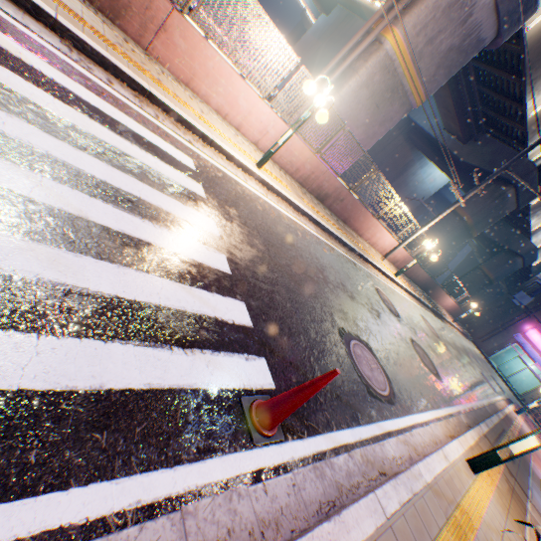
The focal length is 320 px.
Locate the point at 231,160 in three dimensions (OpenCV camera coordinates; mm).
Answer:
(-828, -2350, 6917)

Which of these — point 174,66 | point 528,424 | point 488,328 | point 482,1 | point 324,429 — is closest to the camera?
point 324,429

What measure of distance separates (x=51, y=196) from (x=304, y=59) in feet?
103

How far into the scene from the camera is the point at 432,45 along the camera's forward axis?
33.6 feet

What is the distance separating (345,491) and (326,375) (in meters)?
1.35

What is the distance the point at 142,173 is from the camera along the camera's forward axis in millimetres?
3931

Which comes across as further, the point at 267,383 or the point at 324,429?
the point at 324,429

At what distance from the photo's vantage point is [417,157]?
91.5 feet

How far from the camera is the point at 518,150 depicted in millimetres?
19254

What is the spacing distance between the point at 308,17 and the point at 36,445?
44.7m

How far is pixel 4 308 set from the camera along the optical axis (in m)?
1.82

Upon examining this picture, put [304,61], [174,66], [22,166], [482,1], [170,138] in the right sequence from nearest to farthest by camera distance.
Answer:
[22,166]
[170,138]
[174,66]
[482,1]
[304,61]

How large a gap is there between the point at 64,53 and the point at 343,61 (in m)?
9.32

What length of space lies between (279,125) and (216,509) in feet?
29.0

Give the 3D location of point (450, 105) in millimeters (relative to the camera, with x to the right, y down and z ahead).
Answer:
(10391, -9435, 18088)

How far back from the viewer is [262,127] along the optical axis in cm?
873

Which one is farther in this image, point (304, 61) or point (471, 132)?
point (304, 61)

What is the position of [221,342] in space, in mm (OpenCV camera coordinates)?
(-454, 676, 2980)

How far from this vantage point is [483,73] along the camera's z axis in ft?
53.7

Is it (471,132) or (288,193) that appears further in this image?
(471,132)

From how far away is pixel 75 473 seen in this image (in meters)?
1.56

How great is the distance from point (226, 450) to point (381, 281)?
11166 mm

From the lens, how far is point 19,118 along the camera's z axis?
2.94 m
